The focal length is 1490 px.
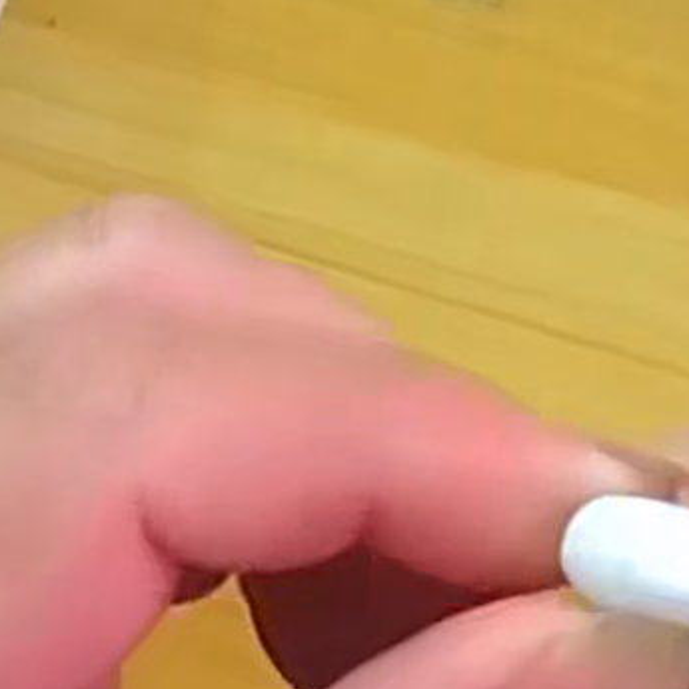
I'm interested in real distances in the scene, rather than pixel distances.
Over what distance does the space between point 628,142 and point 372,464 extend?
14.0 cm

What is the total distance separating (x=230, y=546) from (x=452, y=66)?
0.484 feet

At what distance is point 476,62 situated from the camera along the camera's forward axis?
23.0 cm

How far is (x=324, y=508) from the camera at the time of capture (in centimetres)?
9.6

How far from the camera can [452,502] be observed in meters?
0.099

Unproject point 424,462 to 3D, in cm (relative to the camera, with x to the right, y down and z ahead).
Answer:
(0.5, 0.8, 9.8)

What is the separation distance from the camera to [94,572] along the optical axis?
0.302 feet

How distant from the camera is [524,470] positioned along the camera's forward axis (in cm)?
10.1

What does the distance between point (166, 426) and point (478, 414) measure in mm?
22

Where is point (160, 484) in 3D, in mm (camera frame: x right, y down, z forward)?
(-11, 9, 92)

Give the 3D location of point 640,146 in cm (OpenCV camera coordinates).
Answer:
(4.5, -3.0, 22.5)

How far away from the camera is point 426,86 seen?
0.231 m

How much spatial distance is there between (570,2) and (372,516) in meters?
0.147

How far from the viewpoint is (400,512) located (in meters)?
0.098

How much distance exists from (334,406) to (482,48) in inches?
5.62

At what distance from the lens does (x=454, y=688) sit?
3.75 inches

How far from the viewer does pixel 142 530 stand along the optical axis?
0.306ft
